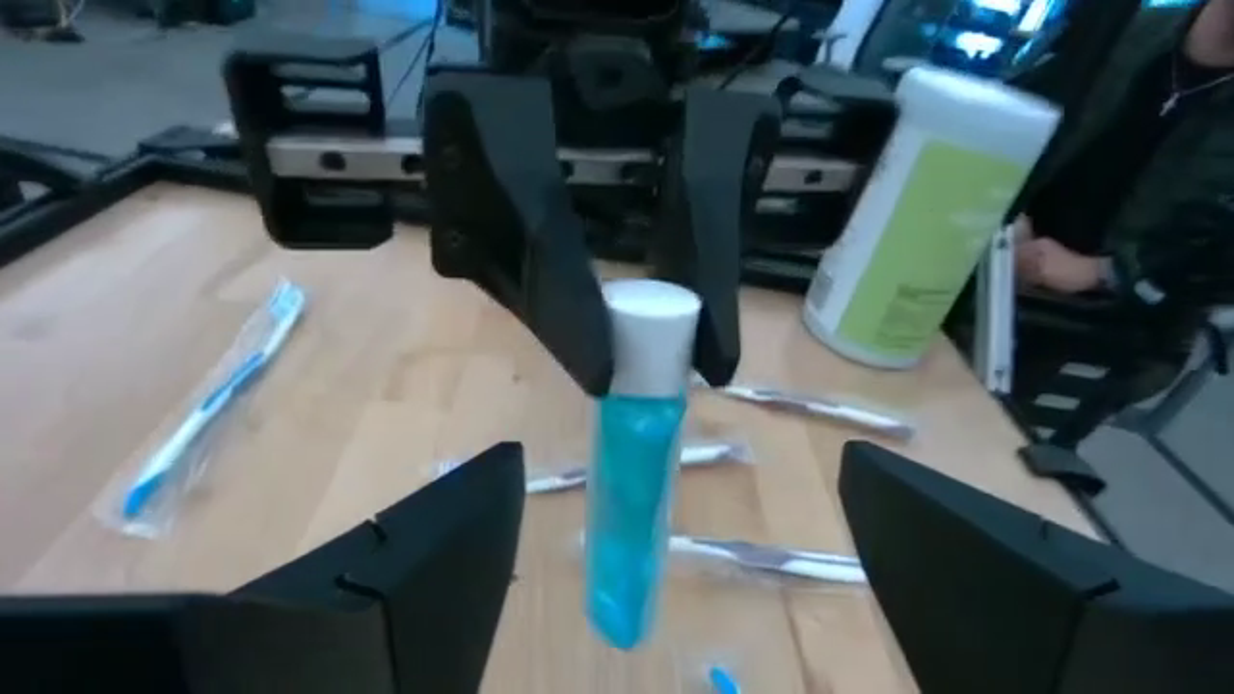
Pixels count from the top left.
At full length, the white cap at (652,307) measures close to 2.6 centimeters.
